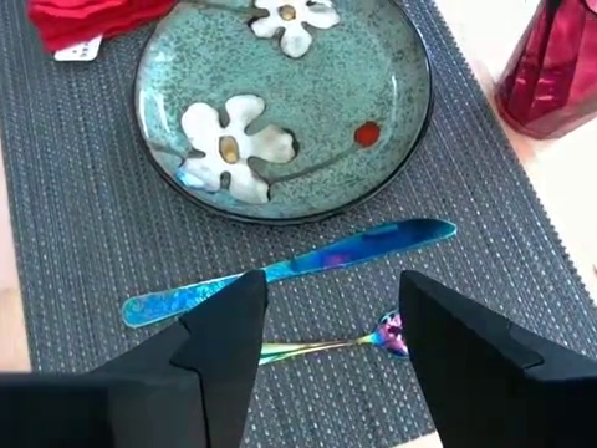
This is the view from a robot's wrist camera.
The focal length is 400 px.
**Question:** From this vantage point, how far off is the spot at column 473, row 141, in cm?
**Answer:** about 29.0 cm

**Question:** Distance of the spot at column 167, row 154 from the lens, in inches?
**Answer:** about 10.8 in

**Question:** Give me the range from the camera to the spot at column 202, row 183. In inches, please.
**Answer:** about 10.8 in

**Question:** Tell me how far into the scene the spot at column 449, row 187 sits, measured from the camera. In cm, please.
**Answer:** about 28.2 cm

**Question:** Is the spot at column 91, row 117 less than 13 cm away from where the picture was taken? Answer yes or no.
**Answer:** no

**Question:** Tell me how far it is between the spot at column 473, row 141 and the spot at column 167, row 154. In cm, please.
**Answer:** about 21.7 cm

